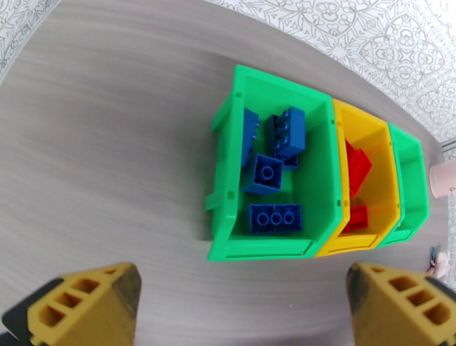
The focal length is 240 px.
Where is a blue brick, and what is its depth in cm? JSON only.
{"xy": [290, 124], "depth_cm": 25.0}
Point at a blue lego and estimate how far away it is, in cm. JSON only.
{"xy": [261, 174], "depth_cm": 23.6}
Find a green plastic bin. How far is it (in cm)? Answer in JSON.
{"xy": [312, 185], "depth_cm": 25.6}
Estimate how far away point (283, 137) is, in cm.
25.4
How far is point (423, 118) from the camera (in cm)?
53.3
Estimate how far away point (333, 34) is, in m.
0.38
